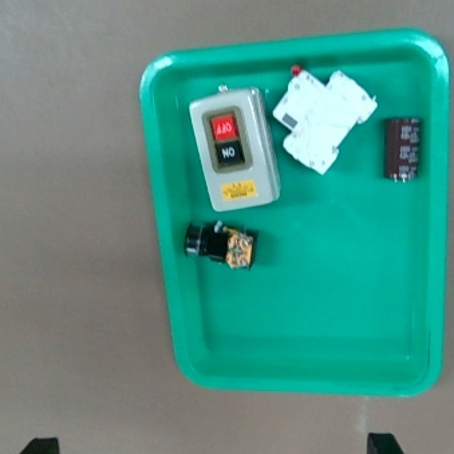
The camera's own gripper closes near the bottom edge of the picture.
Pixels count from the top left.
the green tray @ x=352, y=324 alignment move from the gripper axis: Right: 112 mm, then down: 43 mm.
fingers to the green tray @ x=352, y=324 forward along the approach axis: 349 mm.
